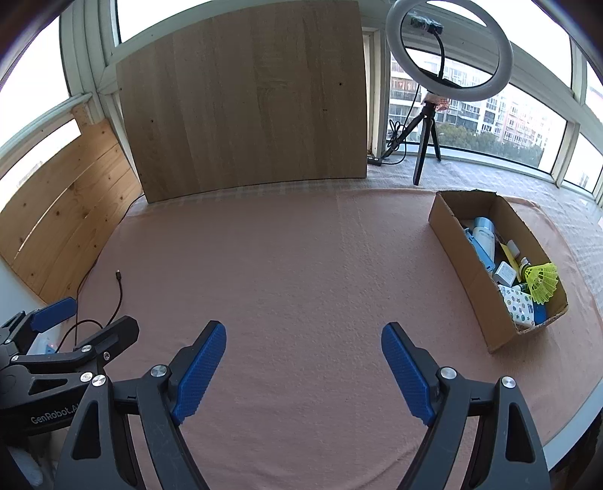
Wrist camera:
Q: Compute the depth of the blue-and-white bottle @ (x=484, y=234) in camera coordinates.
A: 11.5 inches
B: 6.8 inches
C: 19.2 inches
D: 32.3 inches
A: A
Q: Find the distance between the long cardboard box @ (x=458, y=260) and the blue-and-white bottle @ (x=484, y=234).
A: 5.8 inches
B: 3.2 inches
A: B
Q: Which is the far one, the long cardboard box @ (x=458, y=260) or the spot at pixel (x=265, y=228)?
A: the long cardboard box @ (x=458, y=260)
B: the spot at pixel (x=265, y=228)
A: B
